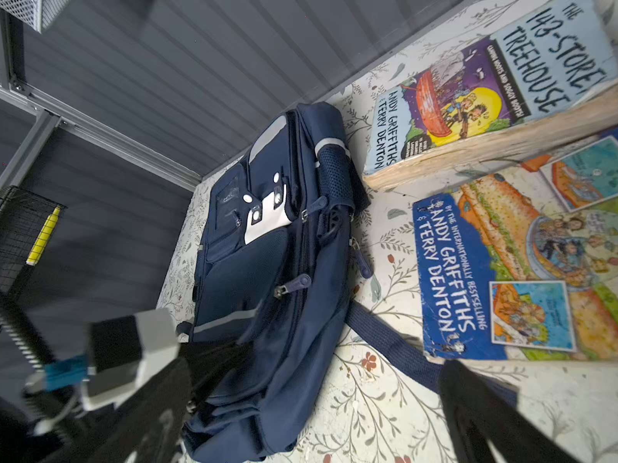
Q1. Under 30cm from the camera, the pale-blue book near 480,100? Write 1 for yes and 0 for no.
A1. 1

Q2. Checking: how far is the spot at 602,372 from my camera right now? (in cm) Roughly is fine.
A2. 15cm.

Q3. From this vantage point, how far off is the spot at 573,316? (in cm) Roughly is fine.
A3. 14cm.

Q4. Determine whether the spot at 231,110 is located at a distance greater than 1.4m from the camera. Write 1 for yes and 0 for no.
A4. 0

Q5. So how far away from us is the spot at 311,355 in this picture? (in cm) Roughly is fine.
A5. 25cm.

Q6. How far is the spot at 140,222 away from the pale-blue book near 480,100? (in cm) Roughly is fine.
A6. 87cm.

